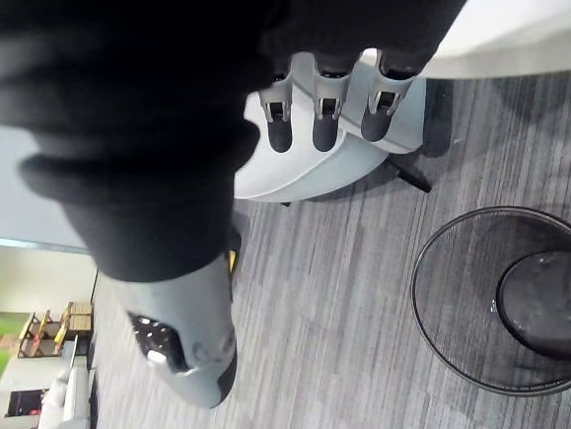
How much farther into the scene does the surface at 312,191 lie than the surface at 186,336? 576mm
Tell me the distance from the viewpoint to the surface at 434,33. 66mm
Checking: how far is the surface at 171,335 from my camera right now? 64mm
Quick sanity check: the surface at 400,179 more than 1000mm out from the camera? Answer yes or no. No
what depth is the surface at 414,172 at 794mm
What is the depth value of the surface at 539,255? 548mm
